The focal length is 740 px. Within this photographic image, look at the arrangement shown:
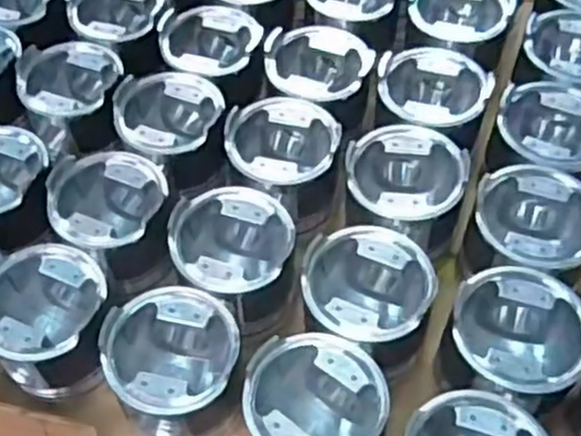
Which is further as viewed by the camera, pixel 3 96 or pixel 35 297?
pixel 3 96

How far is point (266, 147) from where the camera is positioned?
0.694 m

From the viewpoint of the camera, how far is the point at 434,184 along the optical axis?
26.21 inches

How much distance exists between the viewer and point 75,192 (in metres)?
0.643

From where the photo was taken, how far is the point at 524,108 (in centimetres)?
70.0

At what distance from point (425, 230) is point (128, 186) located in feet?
0.844

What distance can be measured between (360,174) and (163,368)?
240 millimetres

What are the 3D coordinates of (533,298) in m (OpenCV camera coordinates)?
(0.180, 0.060, 0.563)

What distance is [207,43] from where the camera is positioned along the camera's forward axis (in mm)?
772

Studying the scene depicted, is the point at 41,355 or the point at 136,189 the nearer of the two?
the point at 41,355

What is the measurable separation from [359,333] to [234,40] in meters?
0.357

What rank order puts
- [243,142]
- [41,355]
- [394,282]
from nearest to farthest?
[41,355] < [394,282] < [243,142]

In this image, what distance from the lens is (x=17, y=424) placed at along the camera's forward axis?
22.74 inches

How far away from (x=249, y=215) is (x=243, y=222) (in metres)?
0.029

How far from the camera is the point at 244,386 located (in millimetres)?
516

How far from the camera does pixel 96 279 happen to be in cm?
57.4

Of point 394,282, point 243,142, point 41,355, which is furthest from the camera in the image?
point 243,142

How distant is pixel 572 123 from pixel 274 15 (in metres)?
0.319

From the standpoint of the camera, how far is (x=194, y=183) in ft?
2.155

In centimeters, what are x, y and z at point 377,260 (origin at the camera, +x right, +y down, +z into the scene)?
(6.8, 3.3, 58.4)

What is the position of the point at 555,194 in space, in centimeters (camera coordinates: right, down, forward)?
(21.5, -1.9, 61.6)
